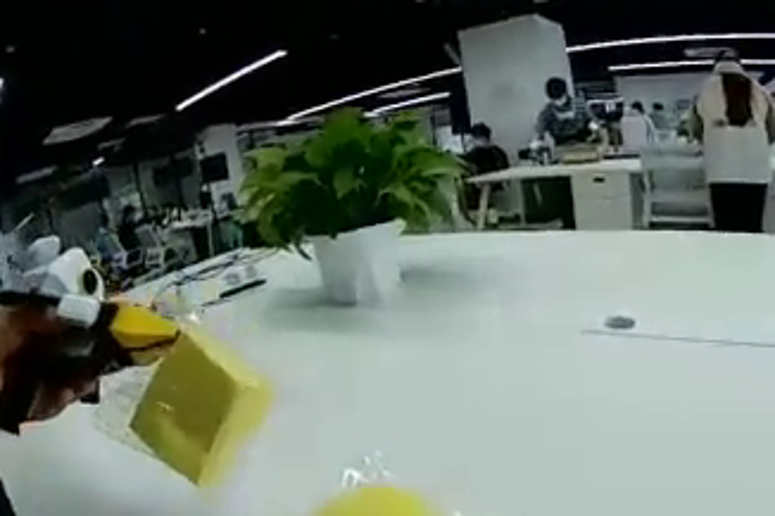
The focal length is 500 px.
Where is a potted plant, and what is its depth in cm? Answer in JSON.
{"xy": [341, 191], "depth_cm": 70.2}
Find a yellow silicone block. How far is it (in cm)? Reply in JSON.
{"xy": [203, 405], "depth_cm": 27.8}
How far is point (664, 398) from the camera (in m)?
0.42
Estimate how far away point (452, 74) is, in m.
5.52
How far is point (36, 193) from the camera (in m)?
4.39
